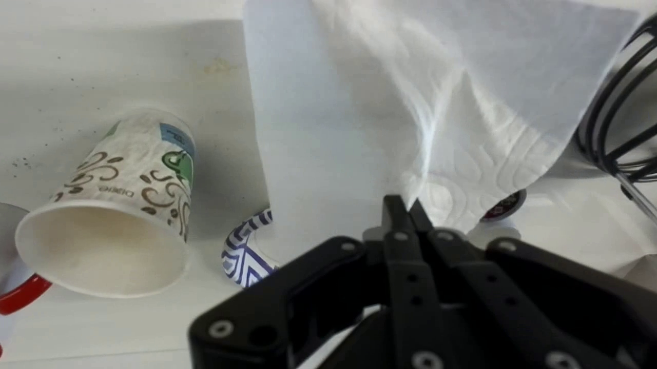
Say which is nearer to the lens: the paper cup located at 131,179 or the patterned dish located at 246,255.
The paper cup is nearer the lens.
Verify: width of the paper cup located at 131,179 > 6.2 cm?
Yes
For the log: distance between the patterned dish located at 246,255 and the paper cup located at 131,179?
Approximately 183 mm.
